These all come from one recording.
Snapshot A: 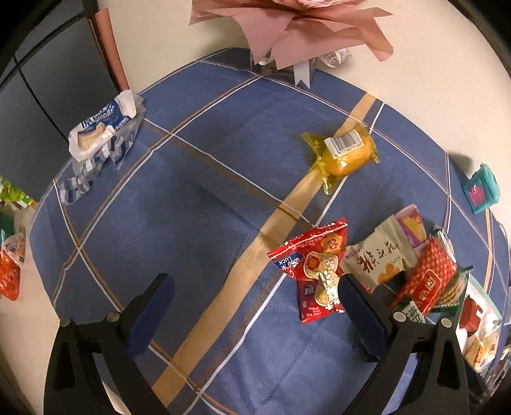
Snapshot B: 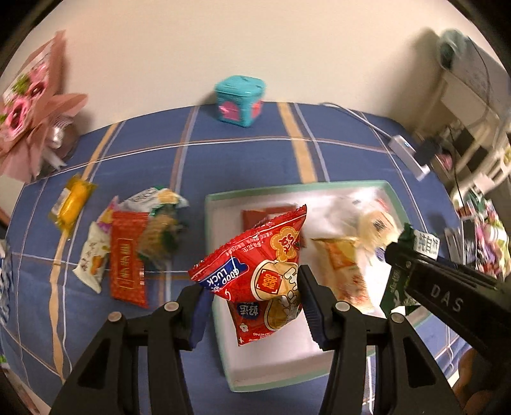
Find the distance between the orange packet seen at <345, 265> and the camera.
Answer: 19 cm
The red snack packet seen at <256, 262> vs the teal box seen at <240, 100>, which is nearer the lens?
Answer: The red snack packet
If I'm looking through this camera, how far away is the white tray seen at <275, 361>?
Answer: 18 cm
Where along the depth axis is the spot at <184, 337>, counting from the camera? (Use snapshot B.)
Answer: 6 cm
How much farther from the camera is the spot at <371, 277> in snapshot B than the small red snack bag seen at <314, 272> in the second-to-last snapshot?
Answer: 8 cm
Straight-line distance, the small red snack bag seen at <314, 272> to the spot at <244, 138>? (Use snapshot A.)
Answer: 19 cm
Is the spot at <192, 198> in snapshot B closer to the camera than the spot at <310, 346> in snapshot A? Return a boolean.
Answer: False
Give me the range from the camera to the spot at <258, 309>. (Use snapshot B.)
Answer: 10 cm
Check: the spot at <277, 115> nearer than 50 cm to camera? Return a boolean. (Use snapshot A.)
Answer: True
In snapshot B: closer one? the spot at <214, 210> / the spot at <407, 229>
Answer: The spot at <407, 229>
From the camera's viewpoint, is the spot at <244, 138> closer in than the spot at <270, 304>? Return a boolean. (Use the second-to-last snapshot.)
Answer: False
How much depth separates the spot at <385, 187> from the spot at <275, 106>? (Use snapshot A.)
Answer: 6 cm
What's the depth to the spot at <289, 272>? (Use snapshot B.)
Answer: 10 cm
